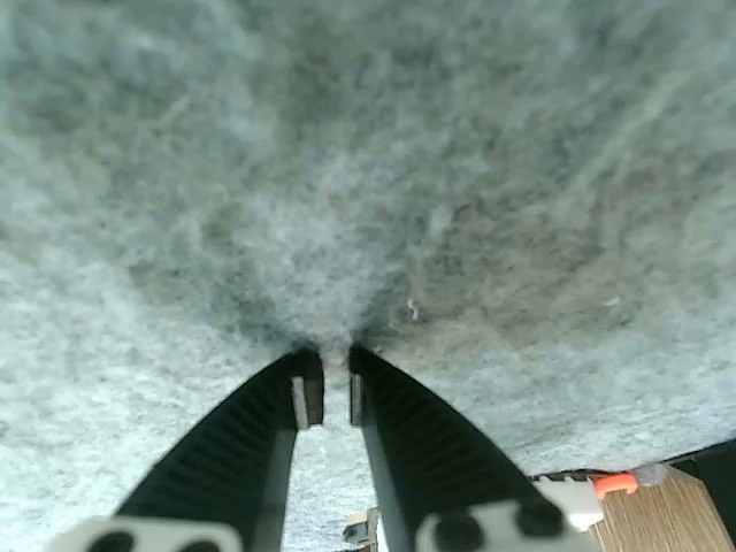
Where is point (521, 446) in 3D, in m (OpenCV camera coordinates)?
(0.057, 0.063, 0.192)

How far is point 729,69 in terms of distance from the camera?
0.190 ft

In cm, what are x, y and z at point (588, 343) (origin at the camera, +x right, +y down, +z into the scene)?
(5.0, 1.5, 11.7)

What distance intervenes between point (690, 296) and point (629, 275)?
21 mm

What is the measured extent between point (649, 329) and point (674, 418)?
11.0 cm

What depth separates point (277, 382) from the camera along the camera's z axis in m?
0.098

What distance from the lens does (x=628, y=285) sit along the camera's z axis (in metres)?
0.098

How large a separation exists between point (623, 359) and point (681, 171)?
7.1cm

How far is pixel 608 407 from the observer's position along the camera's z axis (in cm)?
16.8

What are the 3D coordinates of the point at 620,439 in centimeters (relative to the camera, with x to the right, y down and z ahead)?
(10.5, 6.7, 21.6)

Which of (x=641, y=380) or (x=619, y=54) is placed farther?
(x=641, y=380)

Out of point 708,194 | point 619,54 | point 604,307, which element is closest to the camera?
point 619,54

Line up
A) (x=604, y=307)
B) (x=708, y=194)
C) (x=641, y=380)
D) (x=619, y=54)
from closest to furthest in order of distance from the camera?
1. (x=619, y=54)
2. (x=708, y=194)
3. (x=604, y=307)
4. (x=641, y=380)

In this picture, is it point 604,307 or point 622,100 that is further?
point 604,307

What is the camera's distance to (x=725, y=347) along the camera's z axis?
0.456 feet

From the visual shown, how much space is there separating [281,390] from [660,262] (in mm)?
72

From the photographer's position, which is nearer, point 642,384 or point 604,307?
point 604,307

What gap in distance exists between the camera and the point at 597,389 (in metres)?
0.148

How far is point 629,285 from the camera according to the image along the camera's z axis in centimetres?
9.8

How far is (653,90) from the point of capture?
2.33 inches

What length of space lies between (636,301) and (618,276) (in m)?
0.014

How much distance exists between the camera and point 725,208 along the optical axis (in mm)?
81

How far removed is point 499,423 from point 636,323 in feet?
0.207
